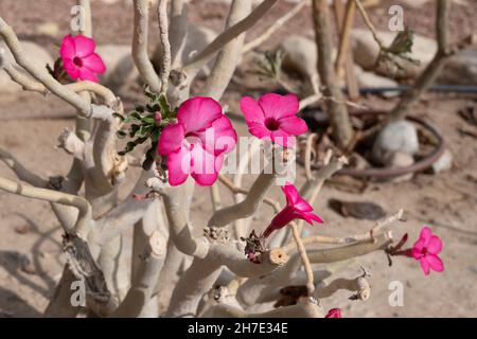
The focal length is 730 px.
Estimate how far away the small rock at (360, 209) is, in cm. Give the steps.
Opposite edges: (328, 206), (386, 211)
True size: about 27.7 cm
Apparent size = sqrt((386 - 328)^2 + (211 - 206)^2) = 58 px
Depth = focal length * true size / apparent size = 730 * 27.7 / 58 = 348.6 cm
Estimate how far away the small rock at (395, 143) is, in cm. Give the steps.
Opposite edges: (372, 145), (419, 145)
True size: about 25.0 cm
Apparent size = 419 - 372 = 47 px
Depth = focal length * true size / apparent size = 730 * 25.0 / 47 = 388.3 cm
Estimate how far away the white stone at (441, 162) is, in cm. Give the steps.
Opposite edges: (451, 153), (434, 173)
True size: about 14.3 cm
Apparent size = sqrt((451 - 434)^2 + (173 - 153)^2) = 26 px
Depth = focal length * true size / apparent size = 730 * 14.3 / 26 = 401.5 cm
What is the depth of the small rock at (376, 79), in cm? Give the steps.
Opposite edges: (354, 74), (399, 92)
True size: about 33.1 cm
Apparent size = sqrt((399 - 354)^2 + (92 - 74)^2) = 48 px
Depth = focal length * true size / apparent size = 730 * 33.1 / 48 = 503.4 cm
